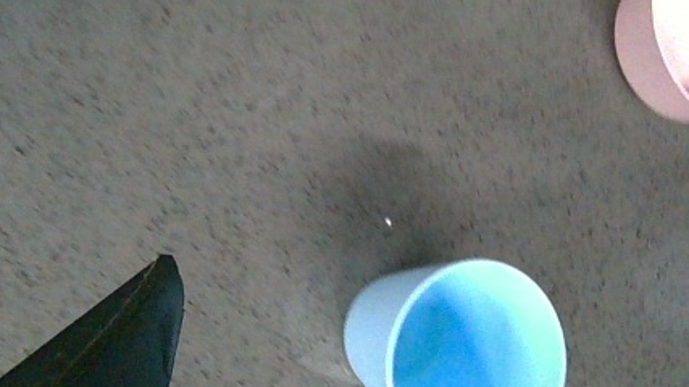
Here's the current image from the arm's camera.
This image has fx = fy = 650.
Query: In this wrist-cam shot, is the blue cup at x=457, y=347 on the left or the right side of the fingers?
Result: right
Query: In the wrist camera's image, what's the vertical gap between the blue cup at x=457, y=347 and the gripper's pointing direction?
Result: 0.163 m down
Query: Would the hand remain short of the blue cup at x=457, y=347 following a 0.3 m forward move along its axis?
Result: no
